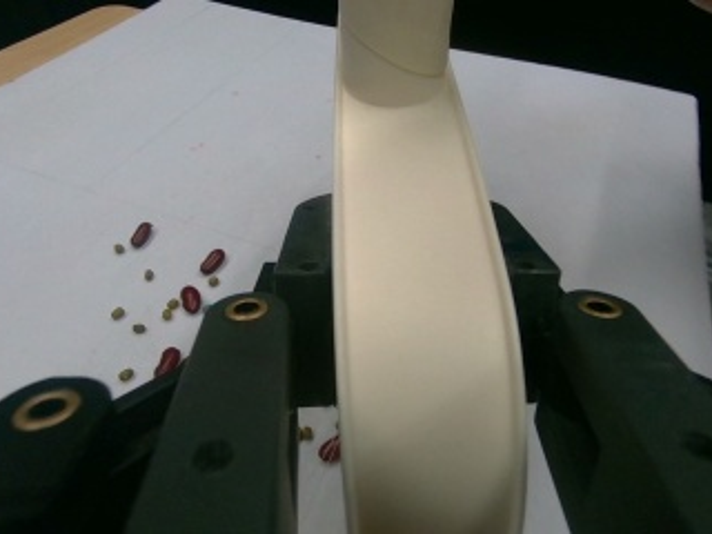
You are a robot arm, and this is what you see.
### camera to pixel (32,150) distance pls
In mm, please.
Roughly 317 mm from the viewpoint.

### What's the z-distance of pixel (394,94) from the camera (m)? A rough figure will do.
Looks like 0.10 m.

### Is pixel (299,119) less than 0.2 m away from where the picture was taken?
nope

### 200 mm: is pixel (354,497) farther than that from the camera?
nope

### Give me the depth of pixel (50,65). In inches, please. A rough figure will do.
About 16 in.

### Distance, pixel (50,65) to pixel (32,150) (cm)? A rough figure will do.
13 cm

